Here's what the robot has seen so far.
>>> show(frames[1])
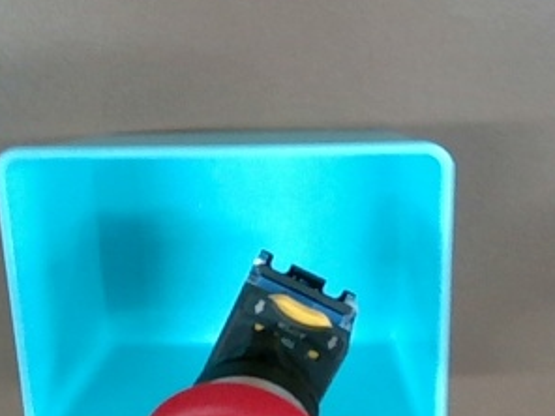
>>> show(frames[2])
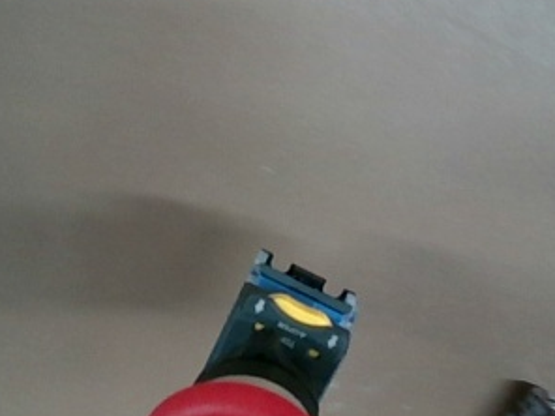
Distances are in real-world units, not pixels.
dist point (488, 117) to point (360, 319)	8.9 centimeters
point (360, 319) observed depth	27.8 centimeters
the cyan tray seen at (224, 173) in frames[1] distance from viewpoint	29.6 centimeters
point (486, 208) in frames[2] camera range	26.7 centimeters
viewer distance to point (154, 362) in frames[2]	28.1 centimeters
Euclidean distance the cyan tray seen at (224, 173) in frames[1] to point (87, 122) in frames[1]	5.9 centimeters
